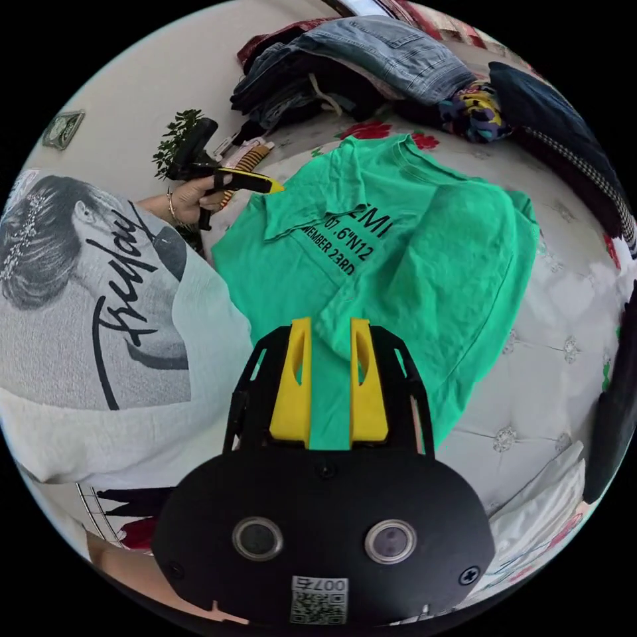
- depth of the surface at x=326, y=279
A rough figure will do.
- 10in
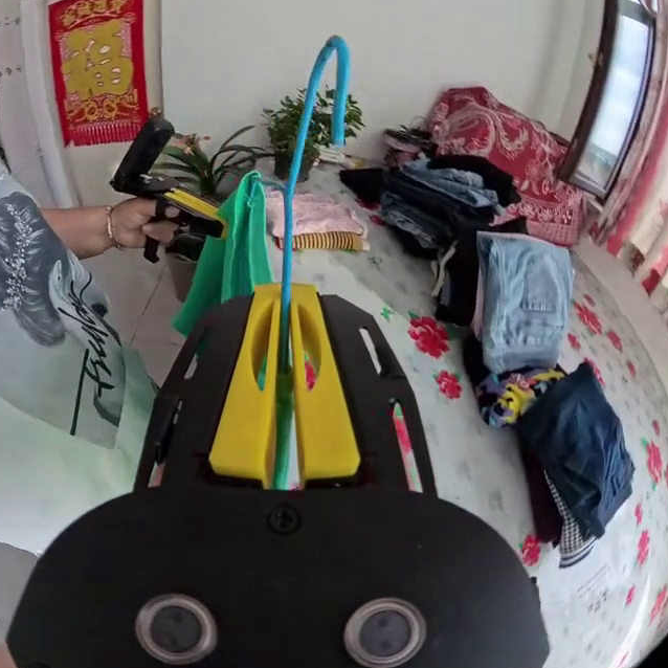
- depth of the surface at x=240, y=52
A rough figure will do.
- 37in
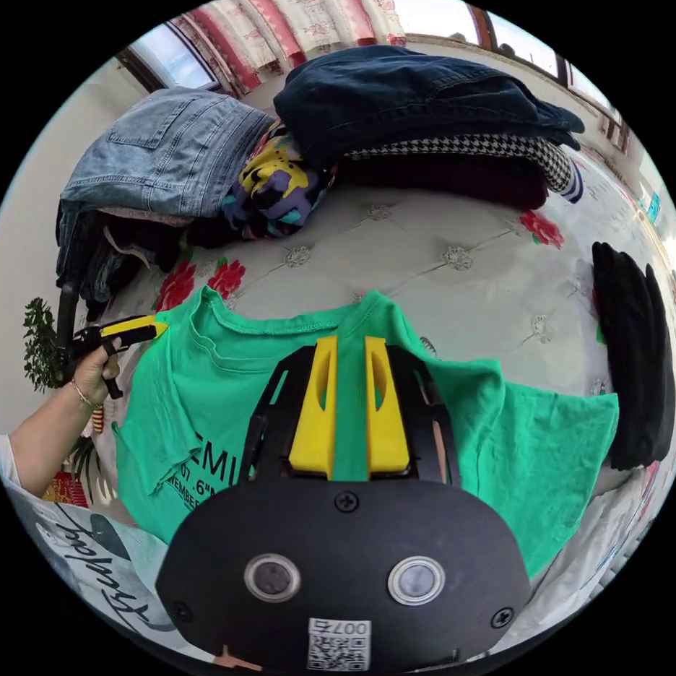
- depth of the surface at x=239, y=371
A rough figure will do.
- 8in
